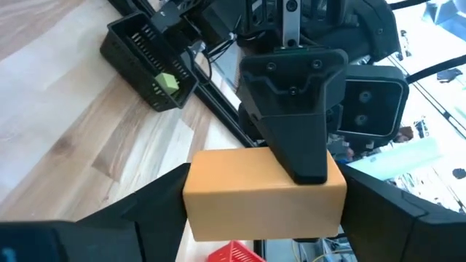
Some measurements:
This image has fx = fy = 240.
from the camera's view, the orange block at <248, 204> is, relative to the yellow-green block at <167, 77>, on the right.
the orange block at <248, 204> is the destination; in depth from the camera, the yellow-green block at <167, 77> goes closer
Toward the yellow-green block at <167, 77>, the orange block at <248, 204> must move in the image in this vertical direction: up.
